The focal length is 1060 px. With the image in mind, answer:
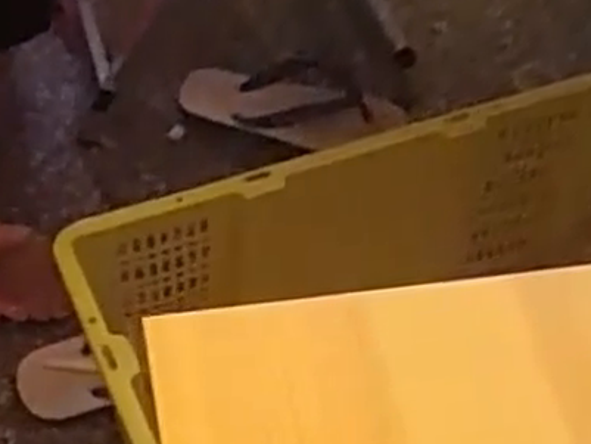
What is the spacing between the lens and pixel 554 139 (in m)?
0.816

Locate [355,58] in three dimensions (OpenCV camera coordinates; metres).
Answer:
(0.062, -0.175, 1.200)

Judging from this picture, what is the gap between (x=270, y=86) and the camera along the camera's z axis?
1.133 metres

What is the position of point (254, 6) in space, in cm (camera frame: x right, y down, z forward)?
(-5.3, -25.3, 130.3)

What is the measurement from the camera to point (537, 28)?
1.296m

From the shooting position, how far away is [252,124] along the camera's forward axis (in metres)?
1.101

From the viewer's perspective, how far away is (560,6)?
51.58 inches

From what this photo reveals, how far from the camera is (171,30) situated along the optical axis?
1.296m

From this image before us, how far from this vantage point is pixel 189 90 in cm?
111.9

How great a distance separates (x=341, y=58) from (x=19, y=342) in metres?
0.502

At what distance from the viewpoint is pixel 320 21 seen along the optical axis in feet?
4.297

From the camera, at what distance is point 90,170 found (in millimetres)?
1103

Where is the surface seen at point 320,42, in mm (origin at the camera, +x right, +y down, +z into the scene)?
(25, -207, 1286)
